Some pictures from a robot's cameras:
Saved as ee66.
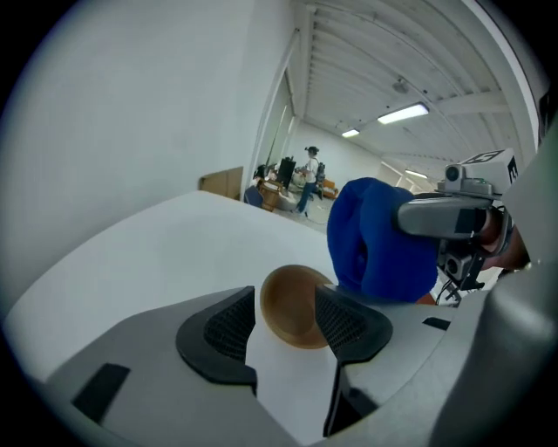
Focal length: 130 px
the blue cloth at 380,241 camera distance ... 8.4 cm.
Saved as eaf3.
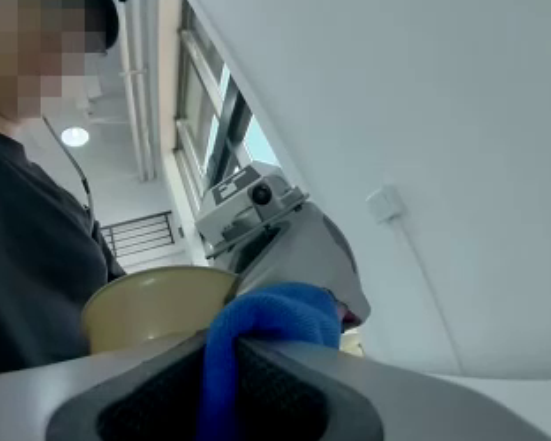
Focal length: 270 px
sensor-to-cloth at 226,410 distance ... 9.0 cm.
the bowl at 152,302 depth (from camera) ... 10.1 cm.
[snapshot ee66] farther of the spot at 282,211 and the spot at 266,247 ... The spot at 282,211.
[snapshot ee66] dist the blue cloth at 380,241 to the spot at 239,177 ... 128.9 cm.
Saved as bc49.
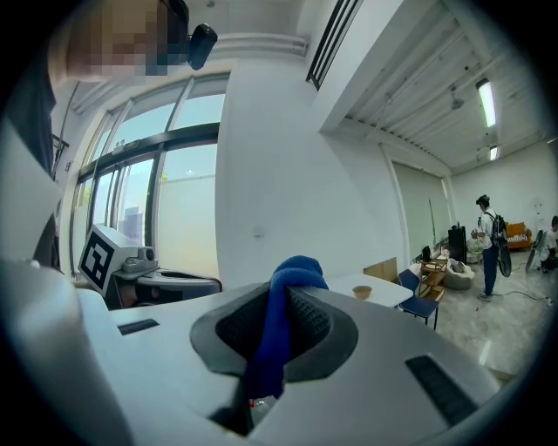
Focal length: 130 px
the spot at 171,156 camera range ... 140.0 cm.
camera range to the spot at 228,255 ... 105.1 cm.
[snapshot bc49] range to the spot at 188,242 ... 128.3 cm.
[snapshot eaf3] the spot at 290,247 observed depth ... 14.6 cm.
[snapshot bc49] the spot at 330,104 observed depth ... 104.0 cm.
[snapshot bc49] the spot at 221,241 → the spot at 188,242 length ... 57.6 cm.
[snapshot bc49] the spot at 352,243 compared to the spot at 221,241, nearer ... The spot at 221,241.
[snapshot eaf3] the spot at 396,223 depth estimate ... 75.1 cm.
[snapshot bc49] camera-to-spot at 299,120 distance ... 140.3 cm.
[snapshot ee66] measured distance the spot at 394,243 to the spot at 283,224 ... 33.6 cm.
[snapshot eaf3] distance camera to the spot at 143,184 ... 486.9 cm.
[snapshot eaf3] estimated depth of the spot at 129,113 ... 395.9 cm.
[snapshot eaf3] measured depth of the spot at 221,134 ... 232.6 cm.
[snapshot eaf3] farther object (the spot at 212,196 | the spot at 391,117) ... The spot at 391,117.
